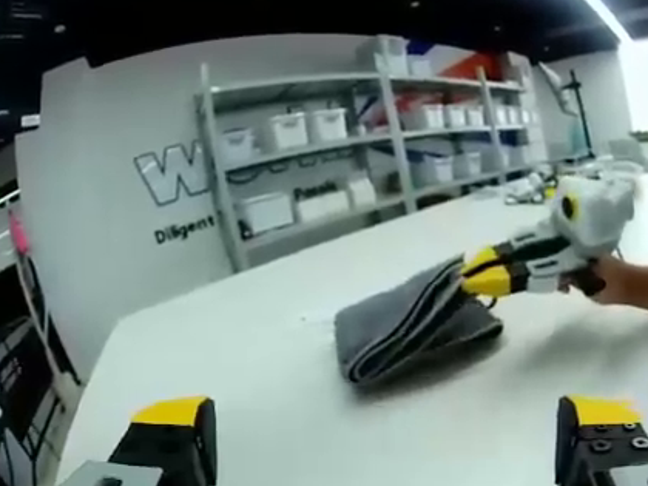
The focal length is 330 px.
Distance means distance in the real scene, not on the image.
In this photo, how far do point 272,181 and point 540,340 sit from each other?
9.035 feet

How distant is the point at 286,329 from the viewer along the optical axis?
22.55 inches

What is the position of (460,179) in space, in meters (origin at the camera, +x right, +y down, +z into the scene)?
(1.367, -0.660, 3.085)

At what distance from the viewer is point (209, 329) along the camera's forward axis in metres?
0.668

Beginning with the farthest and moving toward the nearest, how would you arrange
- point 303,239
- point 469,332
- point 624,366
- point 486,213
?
point 303,239 > point 486,213 > point 469,332 > point 624,366

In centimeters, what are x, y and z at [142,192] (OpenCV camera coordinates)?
(-150.4, -42.1, 237.8)

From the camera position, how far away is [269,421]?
0.324 metres

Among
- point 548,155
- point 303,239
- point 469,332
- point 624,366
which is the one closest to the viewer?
point 624,366

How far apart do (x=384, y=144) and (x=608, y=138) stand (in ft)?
14.624

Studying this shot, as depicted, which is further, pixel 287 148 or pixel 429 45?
pixel 429 45

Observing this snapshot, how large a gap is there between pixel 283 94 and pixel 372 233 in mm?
1934

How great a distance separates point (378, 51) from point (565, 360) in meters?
3.077

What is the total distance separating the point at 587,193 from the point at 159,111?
2920mm

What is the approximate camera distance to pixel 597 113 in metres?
4.016

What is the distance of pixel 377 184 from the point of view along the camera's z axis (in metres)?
3.306

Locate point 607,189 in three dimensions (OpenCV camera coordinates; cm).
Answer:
(25.6, -5.5, 21.5)

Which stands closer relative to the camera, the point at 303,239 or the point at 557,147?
the point at 303,239

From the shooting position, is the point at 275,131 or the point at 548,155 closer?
the point at 275,131

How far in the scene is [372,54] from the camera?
108.29 inches

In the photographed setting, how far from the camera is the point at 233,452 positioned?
0.282 metres

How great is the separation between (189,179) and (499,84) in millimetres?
3636

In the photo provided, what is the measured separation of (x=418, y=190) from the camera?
2959 millimetres

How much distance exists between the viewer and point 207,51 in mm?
2496
